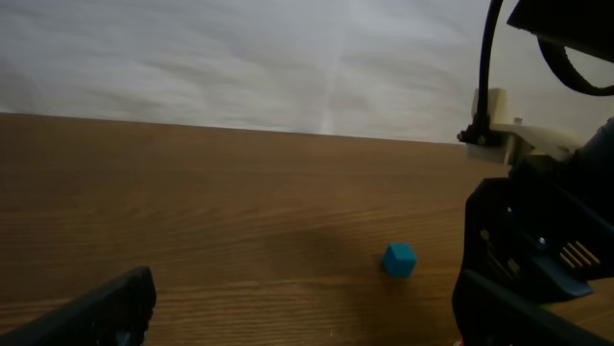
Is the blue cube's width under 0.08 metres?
yes
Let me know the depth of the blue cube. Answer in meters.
0.34 metres
